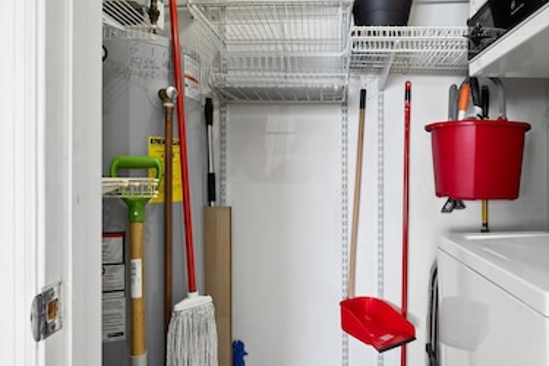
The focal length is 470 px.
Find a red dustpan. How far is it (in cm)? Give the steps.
Location: (369, 309)
Endpoints: (360, 92), (378, 350)
Apparent size = √((378 - 360)² + (350 - 92)²) = 259 px
True size ≈ 91.9 cm
Depth = focal length · true size / apparent size = 470 · 91.9 / 259 = 166.8 cm
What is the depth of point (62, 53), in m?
0.715
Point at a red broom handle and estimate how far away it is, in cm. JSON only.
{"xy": [179, 107], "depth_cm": 137.8}
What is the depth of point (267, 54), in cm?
151.5
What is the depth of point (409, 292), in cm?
178.1
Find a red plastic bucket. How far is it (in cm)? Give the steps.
Location: (477, 158)
Endpoints: (432, 158), (521, 157)
Apparent size = √((521 - 432)² + (158 - 157)²) = 89 px
True size ≈ 25.6 cm
Depth = focal length · true size / apparent size = 470 · 25.6 / 89 = 135.2 cm
